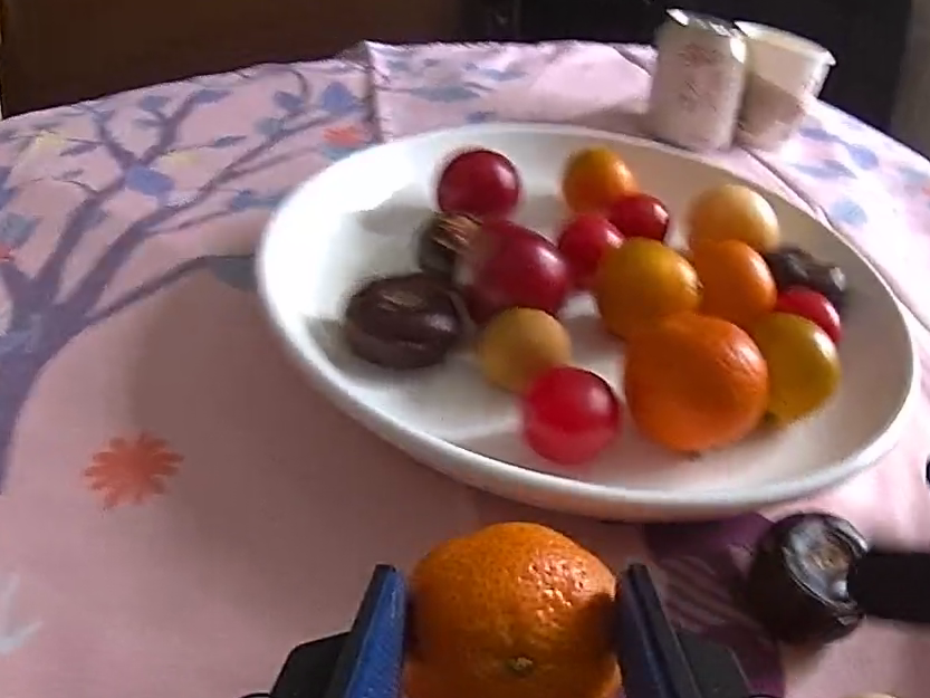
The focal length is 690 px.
With fake shallow focus locked on the nearest part of the scene, which of the small orange @ column 508, row 605 or the pale yellow fruit @ column 520, row 343 would look softer?
A) the small orange
B) the pale yellow fruit
B)
If the small orange @ column 508, row 605 and the pale yellow fruit @ column 520, row 343 swapped places, would the small orange @ column 508, row 605 end up closer to the camera than it is now?
A) no
B) yes
A)
Were the photo printed and hung upside down on a wall, which of the pale yellow fruit @ column 520, row 343 or the small orange @ column 508, row 605 would be seen nearer the floor?
A) the small orange
B) the pale yellow fruit
B)
